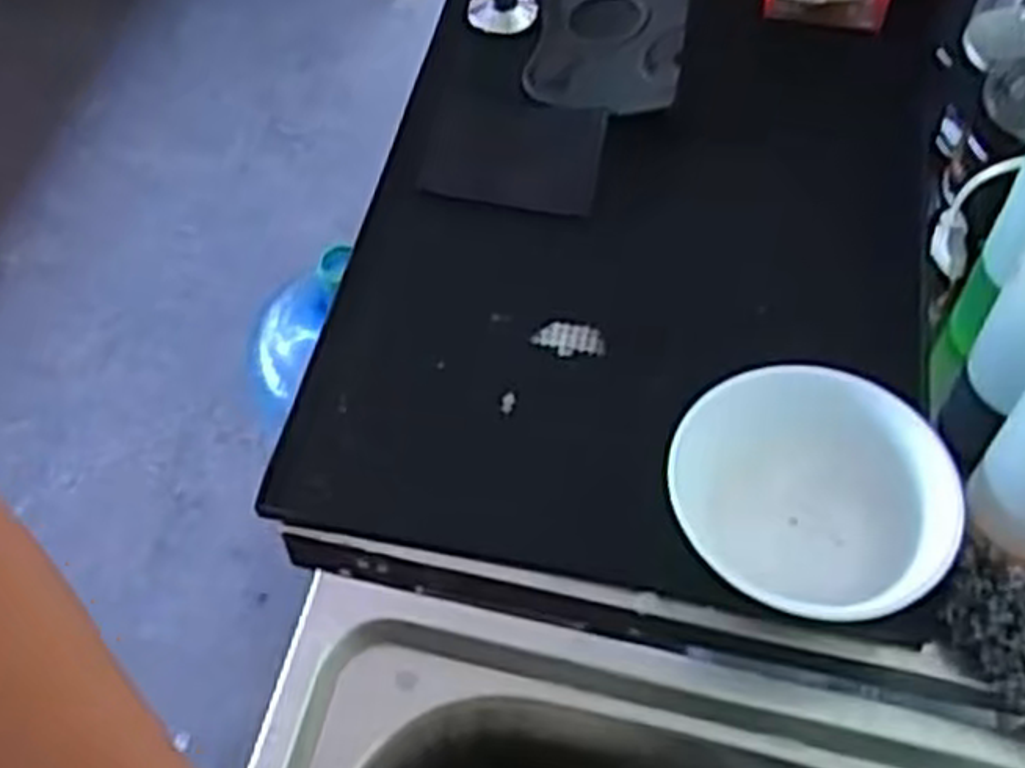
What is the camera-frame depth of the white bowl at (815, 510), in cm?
66.9
